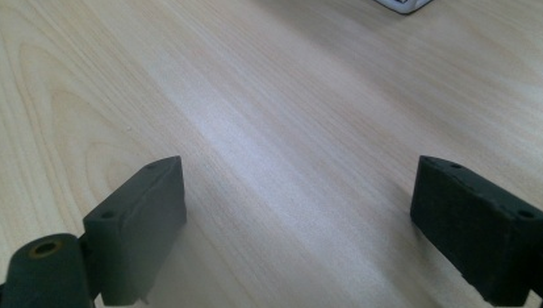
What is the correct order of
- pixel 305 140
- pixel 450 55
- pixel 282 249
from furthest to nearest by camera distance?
pixel 450 55, pixel 305 140, pixel 282 249

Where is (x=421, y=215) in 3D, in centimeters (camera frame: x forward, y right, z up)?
(8.8, 4.6, -1.9)

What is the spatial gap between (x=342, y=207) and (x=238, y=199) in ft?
0.124

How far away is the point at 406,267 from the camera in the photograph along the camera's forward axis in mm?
93

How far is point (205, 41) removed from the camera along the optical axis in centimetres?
14.6

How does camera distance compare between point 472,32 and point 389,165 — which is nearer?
point 389,165

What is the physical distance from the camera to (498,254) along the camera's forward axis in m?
0.059

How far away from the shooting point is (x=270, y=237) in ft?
0.321

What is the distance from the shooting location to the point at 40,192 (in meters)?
0.107

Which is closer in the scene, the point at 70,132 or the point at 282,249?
the point at 282,249

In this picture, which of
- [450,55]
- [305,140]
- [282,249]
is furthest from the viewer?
[450,55]

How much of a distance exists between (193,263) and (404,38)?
14.3 cm

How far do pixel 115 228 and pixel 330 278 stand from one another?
0.066 metres

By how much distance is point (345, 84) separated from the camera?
0.430ft

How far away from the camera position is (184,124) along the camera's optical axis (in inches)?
4.77

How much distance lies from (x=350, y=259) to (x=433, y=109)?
7.6 cm

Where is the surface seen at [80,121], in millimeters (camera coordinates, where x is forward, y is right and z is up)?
(122, -82, 14)

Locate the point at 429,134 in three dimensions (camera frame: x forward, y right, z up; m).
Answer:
(0.117, 0.065, 0.008)

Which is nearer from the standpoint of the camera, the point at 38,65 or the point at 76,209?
the point at 76,209

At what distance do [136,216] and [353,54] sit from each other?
122 mm

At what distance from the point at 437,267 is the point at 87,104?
0.500ft

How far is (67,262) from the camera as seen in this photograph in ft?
0.170

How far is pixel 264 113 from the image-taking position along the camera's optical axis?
0.123 metres
